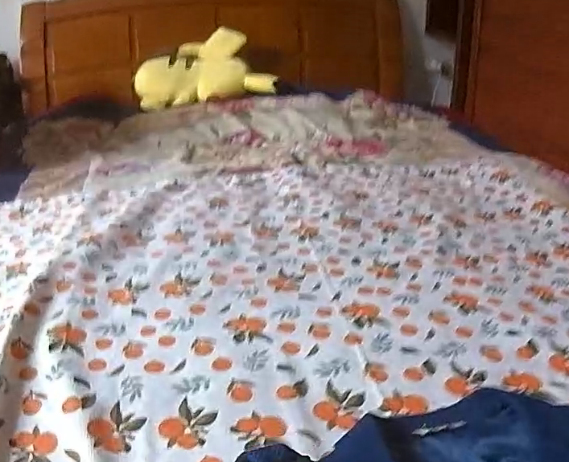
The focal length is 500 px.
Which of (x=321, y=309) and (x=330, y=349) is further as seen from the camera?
(x=321, y=309)

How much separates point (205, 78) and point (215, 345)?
131.6 cm

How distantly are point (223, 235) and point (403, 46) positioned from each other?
157.3cm

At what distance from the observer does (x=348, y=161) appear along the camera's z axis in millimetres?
1215

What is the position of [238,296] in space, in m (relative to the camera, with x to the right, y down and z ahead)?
(-0.057, 0.082, 0.613)

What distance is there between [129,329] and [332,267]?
11.52 inches

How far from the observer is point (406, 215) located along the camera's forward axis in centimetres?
88.1

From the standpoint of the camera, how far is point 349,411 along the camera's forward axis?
428 mm

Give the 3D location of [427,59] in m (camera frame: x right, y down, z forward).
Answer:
(0.639, -0.817, 2.127)

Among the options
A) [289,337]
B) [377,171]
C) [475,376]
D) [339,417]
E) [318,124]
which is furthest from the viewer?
[318,124]

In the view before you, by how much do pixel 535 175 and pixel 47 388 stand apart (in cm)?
101.8

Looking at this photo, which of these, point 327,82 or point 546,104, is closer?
point 546,104

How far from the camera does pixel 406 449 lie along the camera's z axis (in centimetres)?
36.2

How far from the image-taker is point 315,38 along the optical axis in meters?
1.889

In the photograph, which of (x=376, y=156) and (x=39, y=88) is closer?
(x=376, y=156)

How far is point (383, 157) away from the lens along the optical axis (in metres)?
1.266

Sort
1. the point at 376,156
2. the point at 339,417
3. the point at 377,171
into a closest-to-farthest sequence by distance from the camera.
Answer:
1. the point at 339,417
2. the point at 377,171
3. the point at 376,156

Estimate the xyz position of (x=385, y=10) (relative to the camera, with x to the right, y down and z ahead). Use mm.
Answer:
(418, -963, 1949)

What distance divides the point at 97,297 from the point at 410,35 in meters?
1.943

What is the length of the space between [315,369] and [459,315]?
0.212 meters

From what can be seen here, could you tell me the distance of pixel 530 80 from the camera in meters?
1.388

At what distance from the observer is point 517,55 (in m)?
1.439

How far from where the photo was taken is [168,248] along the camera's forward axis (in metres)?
0.737
